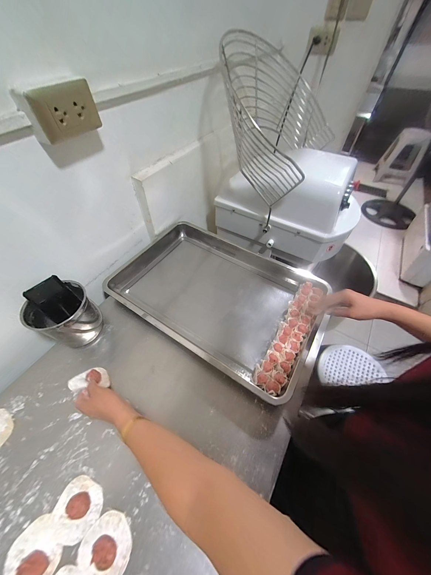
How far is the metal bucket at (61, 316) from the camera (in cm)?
53.6
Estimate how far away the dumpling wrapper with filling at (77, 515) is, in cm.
37.1
